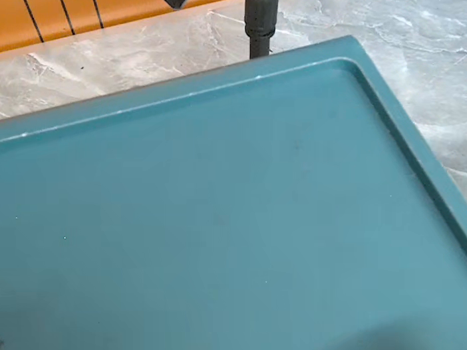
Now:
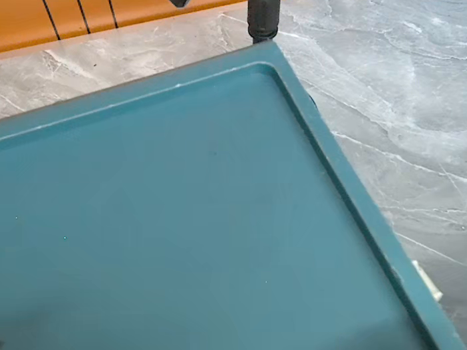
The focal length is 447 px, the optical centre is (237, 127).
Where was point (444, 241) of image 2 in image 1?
hidden
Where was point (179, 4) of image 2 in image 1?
[175, 4]
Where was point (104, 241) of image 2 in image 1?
[135, 271]
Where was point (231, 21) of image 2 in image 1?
[221, 19]
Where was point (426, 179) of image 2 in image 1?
hidden
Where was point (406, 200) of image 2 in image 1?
hidden
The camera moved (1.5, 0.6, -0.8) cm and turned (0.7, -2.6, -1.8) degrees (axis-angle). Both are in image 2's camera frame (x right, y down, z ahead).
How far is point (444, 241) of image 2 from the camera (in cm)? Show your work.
Same point in image 1: hidden, so can't triangulate
Depth by eye ≈ 35.8 cm
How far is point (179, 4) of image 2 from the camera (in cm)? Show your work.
Same point in image 1: (175, 4)
Lens distortion: small, but non-square pixels can throw off triangulation
Depth by eye ≈ 31.3 cm
